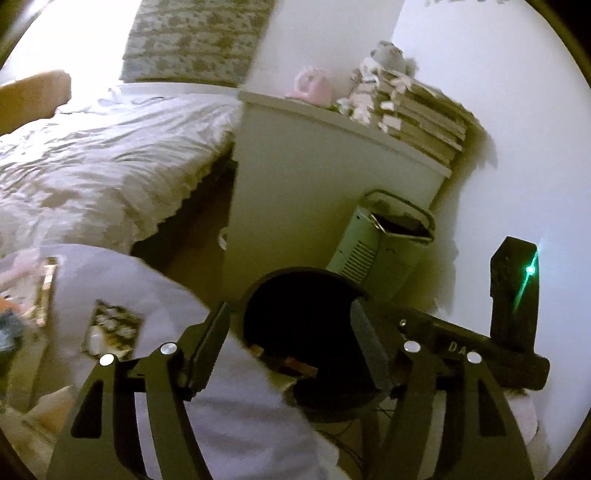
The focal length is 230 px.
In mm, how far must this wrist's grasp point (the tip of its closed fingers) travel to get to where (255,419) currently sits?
111

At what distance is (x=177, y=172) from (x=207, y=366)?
783 mm

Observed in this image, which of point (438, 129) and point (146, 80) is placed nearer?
point (438, 129)

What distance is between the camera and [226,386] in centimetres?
16.0

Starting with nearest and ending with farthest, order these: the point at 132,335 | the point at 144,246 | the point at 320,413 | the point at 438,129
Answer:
1. the point at 132,335
2. the point at 320,413
3. the point at 438,129
4. the point at 144,246

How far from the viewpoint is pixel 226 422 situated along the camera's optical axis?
13.6 centimetres

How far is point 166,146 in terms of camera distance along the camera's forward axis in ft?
2.474

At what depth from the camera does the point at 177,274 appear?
34.02 inches

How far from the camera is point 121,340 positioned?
0.527ft

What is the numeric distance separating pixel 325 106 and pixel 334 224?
43.7 cm

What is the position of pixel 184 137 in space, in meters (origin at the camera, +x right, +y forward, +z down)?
(-0.490, 0.883, -0.509)

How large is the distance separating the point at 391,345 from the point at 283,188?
21.03 inches

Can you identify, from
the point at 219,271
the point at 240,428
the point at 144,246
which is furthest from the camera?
the point at 219,271

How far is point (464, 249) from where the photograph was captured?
0.466 meters

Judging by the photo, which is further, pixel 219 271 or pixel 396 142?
pixel 219 271

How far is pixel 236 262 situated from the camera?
73.9cm

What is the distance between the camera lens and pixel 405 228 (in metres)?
0.525

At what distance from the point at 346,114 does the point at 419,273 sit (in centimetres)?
70.3

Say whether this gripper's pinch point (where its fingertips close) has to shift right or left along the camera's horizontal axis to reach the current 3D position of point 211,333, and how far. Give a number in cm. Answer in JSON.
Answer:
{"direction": "left", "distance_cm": 3.4}

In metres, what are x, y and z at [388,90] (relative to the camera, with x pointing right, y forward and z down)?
(0.301, 0.532, -0.484)

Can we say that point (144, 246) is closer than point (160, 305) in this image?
No

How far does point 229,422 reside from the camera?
0.137 metres

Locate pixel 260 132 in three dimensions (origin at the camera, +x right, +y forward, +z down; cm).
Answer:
(-7.1, 48.4, -27.0)

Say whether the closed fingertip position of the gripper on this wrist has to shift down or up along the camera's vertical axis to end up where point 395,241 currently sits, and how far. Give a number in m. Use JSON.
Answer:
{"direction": "up", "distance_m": 0.048}

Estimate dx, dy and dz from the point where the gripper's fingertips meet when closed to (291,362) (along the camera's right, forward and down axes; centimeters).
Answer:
(0.2, 36.8, 24.2)

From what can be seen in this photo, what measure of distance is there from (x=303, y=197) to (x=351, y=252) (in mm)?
191

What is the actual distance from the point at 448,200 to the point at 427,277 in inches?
9.48
